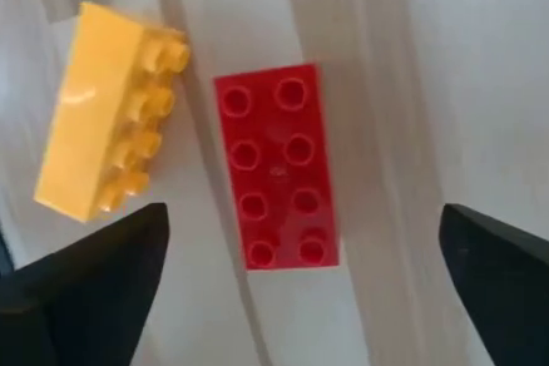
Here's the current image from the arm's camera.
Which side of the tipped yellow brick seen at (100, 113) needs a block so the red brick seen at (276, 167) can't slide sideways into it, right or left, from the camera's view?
Right
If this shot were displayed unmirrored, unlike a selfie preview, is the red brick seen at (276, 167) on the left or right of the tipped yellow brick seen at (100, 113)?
Right
